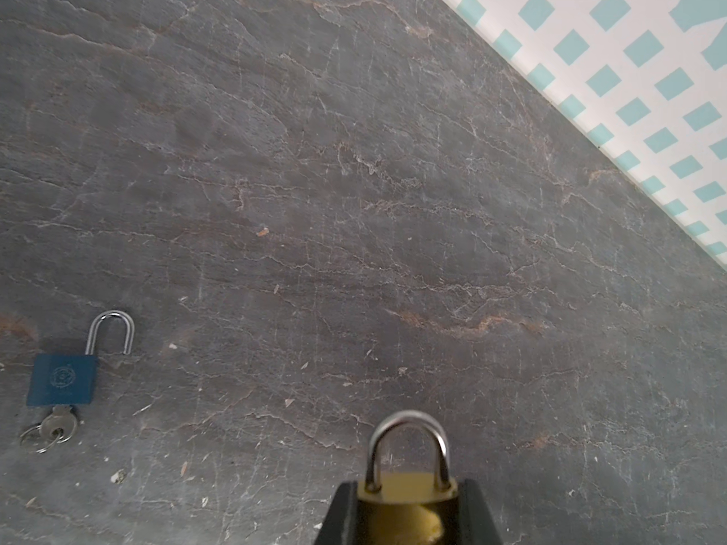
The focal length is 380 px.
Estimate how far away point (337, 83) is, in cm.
32.8
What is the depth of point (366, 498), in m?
0.08
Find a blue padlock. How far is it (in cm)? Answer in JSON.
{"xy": [62, 379], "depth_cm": 19.3}
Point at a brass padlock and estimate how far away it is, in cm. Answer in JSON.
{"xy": [407, 501], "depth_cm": 8.2}
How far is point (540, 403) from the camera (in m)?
0.36
